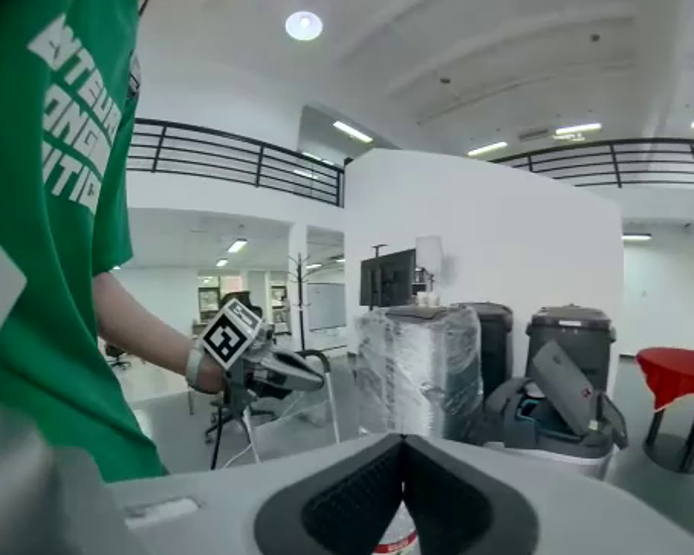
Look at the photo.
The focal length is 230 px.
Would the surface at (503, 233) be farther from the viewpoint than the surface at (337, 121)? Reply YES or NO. NO.
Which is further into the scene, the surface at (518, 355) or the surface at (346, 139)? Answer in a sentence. Of the surface at (518, 355) and the surface at (346, 139), the more distant from the viewpoint is the surface at (346, 139).
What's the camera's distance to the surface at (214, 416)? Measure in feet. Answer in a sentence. The surface at (214, 416) appears at a camera distance of 6.3 feet.
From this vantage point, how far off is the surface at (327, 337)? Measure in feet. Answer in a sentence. The z-distance from the camera to the surface at (327, 337) is 15.0 feet.
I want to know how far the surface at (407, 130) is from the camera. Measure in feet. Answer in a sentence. Relative to the camera, the surface at (407, 130) sits at a depth of 18.2 feet.
